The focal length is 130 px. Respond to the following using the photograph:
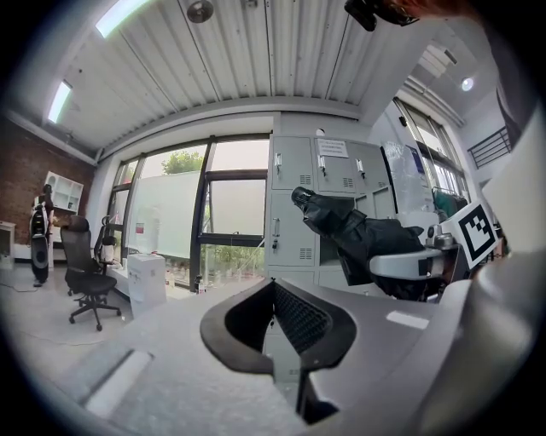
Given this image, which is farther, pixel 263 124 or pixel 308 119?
pixel 263 124

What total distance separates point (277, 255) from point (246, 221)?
0.971 metres

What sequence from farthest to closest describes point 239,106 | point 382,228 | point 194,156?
point 194,156 → point 239,106 → point 382,228

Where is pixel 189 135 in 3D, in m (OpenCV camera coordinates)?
(-1.376, -1.333, 1.702)

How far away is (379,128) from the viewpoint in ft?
4.184

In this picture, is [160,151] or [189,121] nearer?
[189,121]

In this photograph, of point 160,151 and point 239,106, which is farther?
point 160,151

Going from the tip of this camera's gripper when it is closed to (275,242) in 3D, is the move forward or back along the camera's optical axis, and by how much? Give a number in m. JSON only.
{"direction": "forward", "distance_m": 0.601}

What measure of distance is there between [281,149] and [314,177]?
0.988 ft

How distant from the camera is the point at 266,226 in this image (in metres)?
0.741

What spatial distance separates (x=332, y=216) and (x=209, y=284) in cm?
153.4

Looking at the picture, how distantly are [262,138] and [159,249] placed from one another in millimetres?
2326

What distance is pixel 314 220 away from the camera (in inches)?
7.54

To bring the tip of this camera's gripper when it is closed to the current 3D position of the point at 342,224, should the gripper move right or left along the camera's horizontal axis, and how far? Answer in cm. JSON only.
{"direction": "right", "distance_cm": 9.5}

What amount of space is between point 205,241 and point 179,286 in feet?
2.385

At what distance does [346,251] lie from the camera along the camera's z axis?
17.4 centimetres

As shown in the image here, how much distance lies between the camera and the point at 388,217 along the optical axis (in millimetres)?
520

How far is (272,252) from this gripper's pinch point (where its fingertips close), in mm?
621

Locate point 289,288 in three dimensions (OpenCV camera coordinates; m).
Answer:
(0.012, 0.053, 0.086)

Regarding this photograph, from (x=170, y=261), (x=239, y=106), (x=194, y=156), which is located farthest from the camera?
(x=194, y=156)

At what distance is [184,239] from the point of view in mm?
1566

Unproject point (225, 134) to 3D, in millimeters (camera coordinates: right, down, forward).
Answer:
(-753, -1306, 1770)

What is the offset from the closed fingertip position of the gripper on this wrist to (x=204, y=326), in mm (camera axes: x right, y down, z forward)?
(-40, -2, -66)

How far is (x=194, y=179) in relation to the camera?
1.704 meters

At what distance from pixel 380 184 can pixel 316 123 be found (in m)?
1.244

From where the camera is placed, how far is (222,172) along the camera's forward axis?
5.397 feet

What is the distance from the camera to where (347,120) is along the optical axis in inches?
58.00
